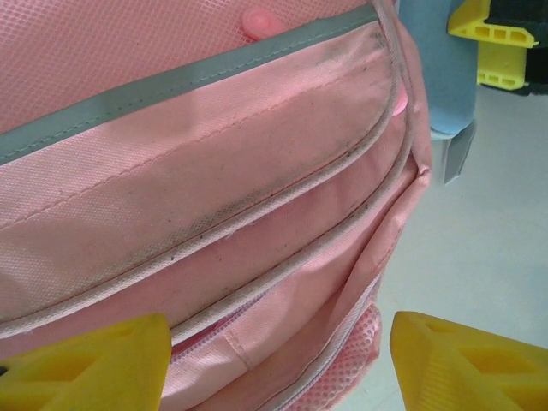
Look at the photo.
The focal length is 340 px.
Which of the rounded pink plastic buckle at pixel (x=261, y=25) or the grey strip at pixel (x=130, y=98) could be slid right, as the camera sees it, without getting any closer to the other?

The rounded pink plastic buckle

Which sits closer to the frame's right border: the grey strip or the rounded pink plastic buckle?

The rounded pink plastic buckle

